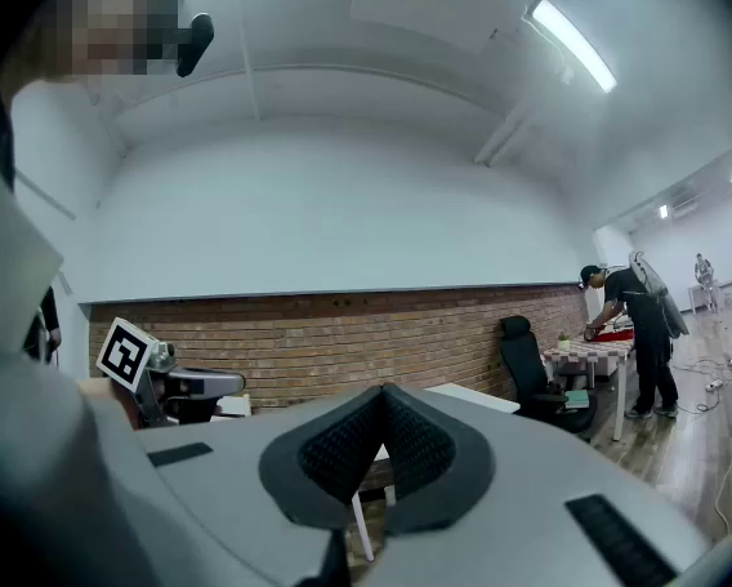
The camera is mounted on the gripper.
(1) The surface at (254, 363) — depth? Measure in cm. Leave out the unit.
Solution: 107.0
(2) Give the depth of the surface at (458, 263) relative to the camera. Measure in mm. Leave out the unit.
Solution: 1294
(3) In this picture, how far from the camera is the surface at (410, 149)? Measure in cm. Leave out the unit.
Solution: 150.6
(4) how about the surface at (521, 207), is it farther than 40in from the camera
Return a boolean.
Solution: True
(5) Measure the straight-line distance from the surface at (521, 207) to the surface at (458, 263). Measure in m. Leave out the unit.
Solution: 1.300
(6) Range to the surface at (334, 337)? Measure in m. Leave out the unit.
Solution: 1.184
